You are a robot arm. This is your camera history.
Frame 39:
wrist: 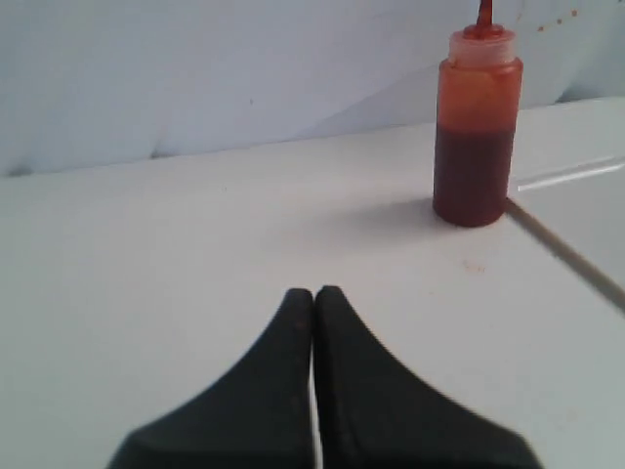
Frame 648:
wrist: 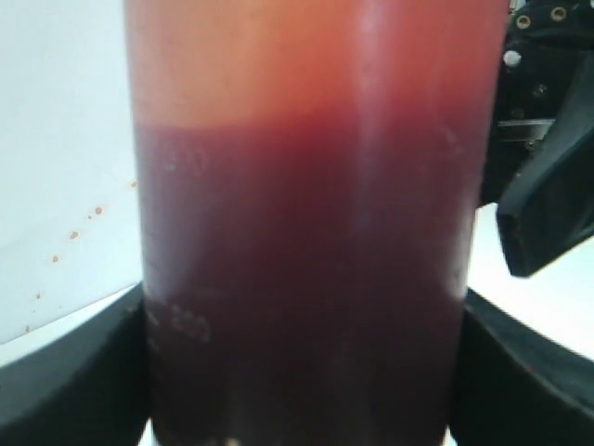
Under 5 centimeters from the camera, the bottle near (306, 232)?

no

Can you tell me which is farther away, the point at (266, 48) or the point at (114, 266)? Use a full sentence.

Of the point at (266, 48) and the point at (114, 266), the one farther from the camera is the point at (114, 266).

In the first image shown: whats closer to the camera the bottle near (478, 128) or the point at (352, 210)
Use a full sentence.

Of the bottle near (478, 128) and the point at (352, 210), the lower depth value goes to the bottle near (478, 128).

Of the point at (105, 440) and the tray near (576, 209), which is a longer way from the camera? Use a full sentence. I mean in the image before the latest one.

Of the point at (105, 440) and the tray near (576, 209), the camera is farther from the tray near (576, 209).

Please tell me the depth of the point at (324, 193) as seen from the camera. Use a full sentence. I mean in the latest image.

Seen from the camera, the point at (324, 193) lies at a depth of 6.7 centimeters.

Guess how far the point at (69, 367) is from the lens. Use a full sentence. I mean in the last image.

The point at (69, 367) appears at a camera distance of 7.3 centimeters.

